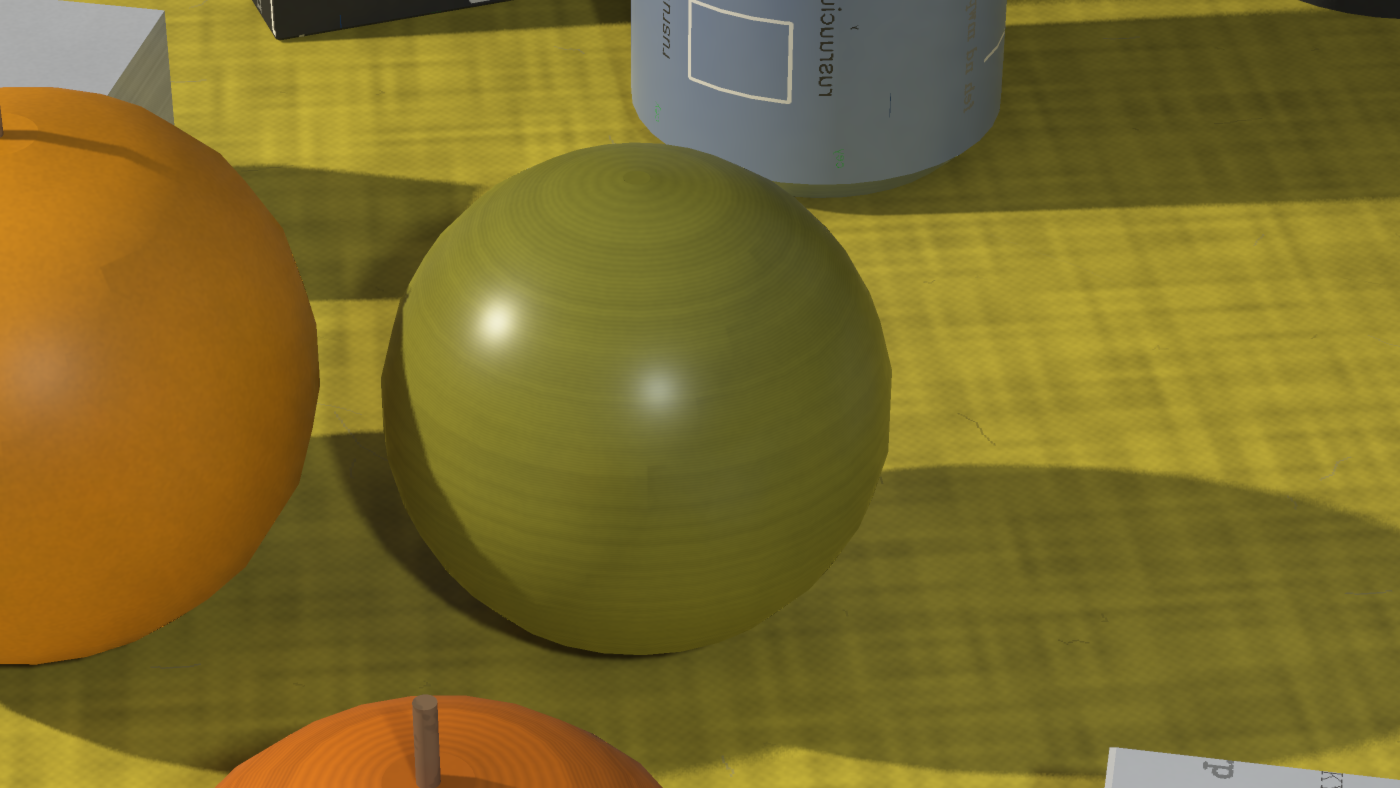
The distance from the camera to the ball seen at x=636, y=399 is 43.1 centimetres.
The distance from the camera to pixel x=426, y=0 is 62.2 centimetres.
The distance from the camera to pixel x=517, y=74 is 60.7 centimetres.
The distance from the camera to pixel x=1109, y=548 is 49.4 centimetres.
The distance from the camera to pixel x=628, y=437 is 43.1 centimetres.
